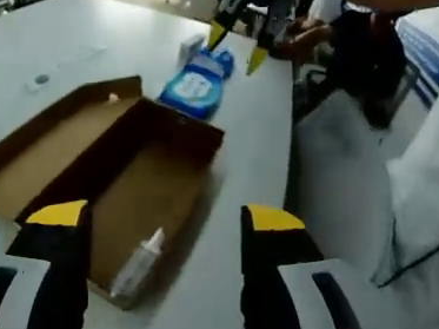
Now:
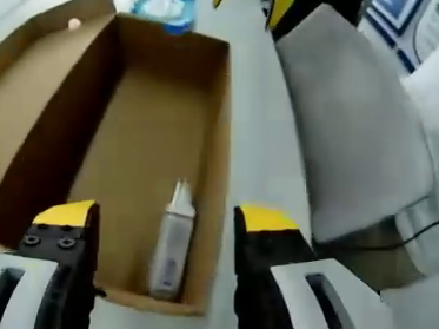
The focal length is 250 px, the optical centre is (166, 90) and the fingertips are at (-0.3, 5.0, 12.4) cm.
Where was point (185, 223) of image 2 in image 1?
[150, 258]
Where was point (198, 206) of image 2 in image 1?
[165, 250]
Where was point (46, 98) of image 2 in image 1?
[77, 153]
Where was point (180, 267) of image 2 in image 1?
[136, 283]
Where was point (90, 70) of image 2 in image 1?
[114, 139]
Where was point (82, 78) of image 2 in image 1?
[108, 144]
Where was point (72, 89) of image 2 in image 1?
[98, 150]
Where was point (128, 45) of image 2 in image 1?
[150, 123]
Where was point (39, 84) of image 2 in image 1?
[75, 143]
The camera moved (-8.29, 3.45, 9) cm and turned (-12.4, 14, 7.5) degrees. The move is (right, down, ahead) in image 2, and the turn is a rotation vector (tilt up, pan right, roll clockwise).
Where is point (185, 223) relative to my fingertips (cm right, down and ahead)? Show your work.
Same point in image 1: (150, 258)
Lens distortion: large, but it has little effect on this depth
Corrected for the turn = (150, 258) rotated by (12.4, -14, -7.5) degrees = (109, 197)
Parallax in x = 109 - 185 = -76 px
Pixels from centre = 109 - 166 = -57 px
Depth = (focal length × move right - pixels from centre × move ahead) / parallax = (250 × (-8.29) - (-57) × 9) / (-76) = (-2072.5 - (-513)) / (-76) = -1559.5 / (-76) = 20.5 cm
Right of the camera ≈ 1.7 cm
Down from the camera ≈ 12.1 cm
From the fingertips = (right, down, depth) - fingertips = (1.7, 12.1, 20.5) - (-0.3, 5.0, 12.4) = (2.0, 7.1, 8.1) cm
Is that point where the fingertips would close? no
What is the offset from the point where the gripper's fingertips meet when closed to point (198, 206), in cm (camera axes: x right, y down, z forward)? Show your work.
Same point in image 1: (165, 250)
Lens distortion: large, but it has little effect on this depth
Corrected for the turn = (165, 250) rotated by (12.4, -14, -7.5) degrees = (122, 187)
Parallax in x = 122 - 198 = -76 px
Pixels from centre = 122 - 166 = -44 px
Depth = (focal length × move right - pixels from centre × move ahead) / parallax = (250 × (-8.29) - (-44) × 9) / (-76) = (-2072.5 - (-396)) / (-76) = -1676.5 / (-76) = 22.1 cm
Right of the camera ≈ 3.0 cm
Down from the camera ≈ 11.2 cm
From the fingertips = (right, down, depth) - fingertips = (3.0, 11.2, 22.1) - (-0.3, 5.0, 12.4) = (3.3, 6.2, 9.7) cm
Is that point where the fingertips would close? no
